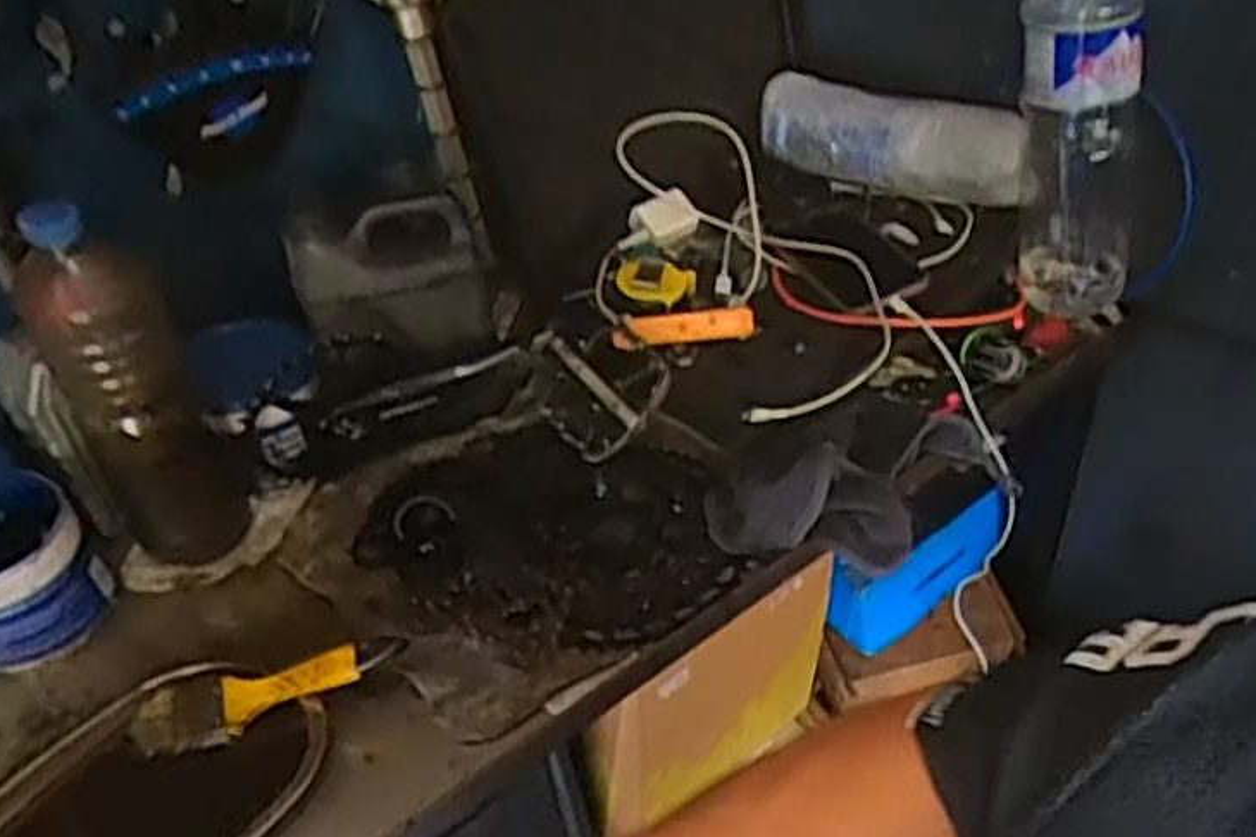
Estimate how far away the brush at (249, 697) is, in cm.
69.3
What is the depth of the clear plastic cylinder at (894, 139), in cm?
99.0
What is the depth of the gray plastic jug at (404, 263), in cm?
83.9
